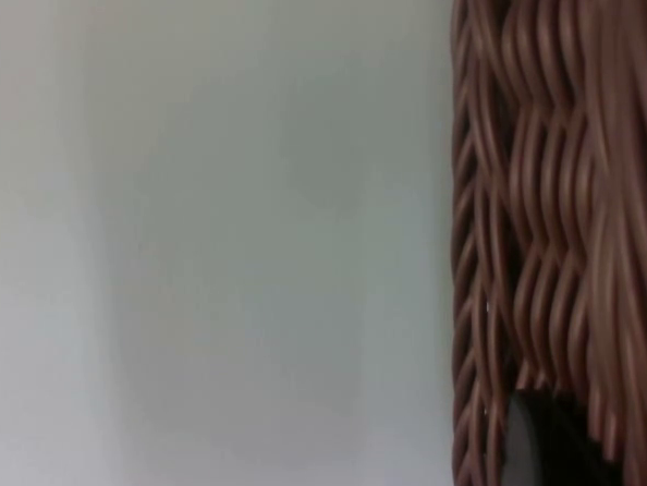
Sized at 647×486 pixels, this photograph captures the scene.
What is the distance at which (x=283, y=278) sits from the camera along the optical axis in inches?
10.13

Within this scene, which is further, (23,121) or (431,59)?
(431,59)

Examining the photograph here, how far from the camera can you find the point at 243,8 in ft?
0.779

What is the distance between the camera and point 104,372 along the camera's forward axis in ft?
0.786

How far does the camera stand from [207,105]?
0.781 feet

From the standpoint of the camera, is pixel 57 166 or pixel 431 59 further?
pixel 431 59

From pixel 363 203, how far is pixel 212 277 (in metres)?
0.066

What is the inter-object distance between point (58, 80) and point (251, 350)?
11.7 cm

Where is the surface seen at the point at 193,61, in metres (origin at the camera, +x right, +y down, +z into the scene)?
(-0.045, -0.063, 0.234)

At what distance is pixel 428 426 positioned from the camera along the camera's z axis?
0.291m

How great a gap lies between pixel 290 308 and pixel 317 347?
0.020 m

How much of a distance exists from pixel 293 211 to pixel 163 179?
1.95 inches

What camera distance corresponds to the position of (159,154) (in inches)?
9.25

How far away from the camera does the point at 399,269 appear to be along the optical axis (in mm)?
273

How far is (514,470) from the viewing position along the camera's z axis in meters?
0.115

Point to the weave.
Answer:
[554,198]

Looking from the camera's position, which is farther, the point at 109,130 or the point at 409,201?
the point at 409,201

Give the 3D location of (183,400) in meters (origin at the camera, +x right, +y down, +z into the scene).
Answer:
(-0.053, 0.059, 0.251)
